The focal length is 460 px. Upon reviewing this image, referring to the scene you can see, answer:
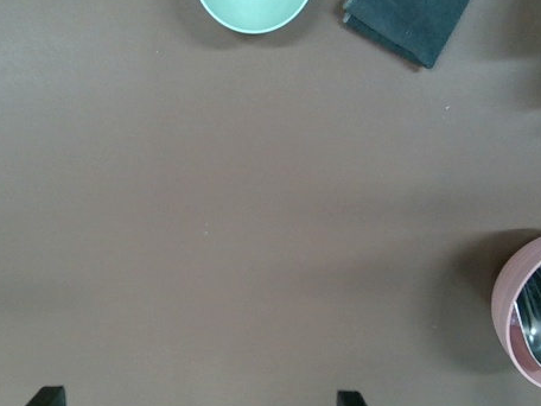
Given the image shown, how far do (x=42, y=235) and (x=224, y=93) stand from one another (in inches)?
11.01

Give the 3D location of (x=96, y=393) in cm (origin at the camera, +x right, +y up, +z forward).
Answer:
(-23.6, -25.8, 59.0)

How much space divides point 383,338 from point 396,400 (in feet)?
0.329

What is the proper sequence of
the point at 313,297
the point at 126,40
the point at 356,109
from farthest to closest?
the point at 313,297 > the point at 356,109 > the point at 126,40

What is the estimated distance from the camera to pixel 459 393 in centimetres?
64.2

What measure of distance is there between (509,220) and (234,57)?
0.392m

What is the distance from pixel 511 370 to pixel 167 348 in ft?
1.550

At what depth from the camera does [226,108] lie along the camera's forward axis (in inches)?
20.92

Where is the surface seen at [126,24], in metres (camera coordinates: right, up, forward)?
(-0.158, 0.195, 0.502)

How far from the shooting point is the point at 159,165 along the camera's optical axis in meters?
0.536

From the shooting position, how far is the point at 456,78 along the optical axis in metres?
0.551

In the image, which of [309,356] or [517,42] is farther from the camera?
[309,356]

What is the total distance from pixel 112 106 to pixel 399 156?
340 mm

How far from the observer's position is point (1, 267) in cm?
54.2

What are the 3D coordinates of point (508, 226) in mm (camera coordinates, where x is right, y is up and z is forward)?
(297, -30, 595)

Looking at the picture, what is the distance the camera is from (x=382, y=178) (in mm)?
567

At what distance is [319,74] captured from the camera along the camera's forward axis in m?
0.534

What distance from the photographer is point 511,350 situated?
1.762ft

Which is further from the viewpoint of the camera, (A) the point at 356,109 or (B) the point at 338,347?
(B) the point at 338,347

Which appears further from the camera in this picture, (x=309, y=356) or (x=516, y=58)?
(x=309, y=356)

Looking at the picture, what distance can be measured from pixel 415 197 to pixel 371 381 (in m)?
0.258

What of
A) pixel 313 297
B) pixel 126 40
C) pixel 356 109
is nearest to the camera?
pixel 126 40

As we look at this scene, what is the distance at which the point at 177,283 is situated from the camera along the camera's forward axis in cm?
56.9
